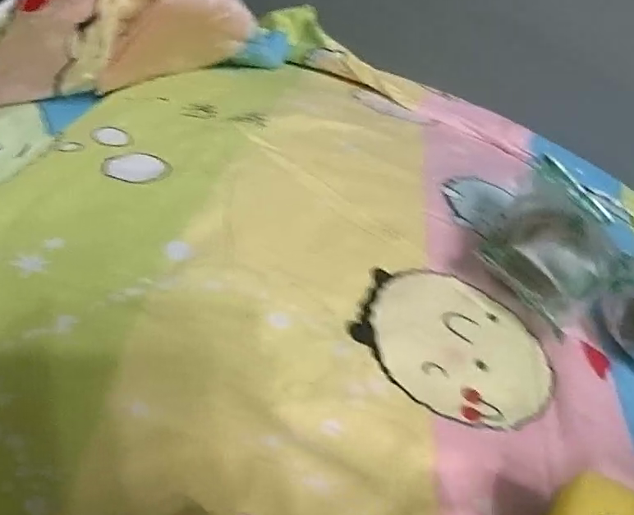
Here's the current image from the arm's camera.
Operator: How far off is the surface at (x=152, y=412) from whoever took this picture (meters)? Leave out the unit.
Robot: 0.16
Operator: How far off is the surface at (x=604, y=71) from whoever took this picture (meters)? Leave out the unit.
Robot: 0.48
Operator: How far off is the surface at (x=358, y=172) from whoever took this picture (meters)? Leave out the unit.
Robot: 0.32
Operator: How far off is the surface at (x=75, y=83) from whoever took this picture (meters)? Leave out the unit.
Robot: 0.31
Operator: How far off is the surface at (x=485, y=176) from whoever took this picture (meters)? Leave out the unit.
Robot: 0.40
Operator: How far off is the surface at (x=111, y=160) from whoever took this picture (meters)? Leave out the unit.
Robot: 0.26
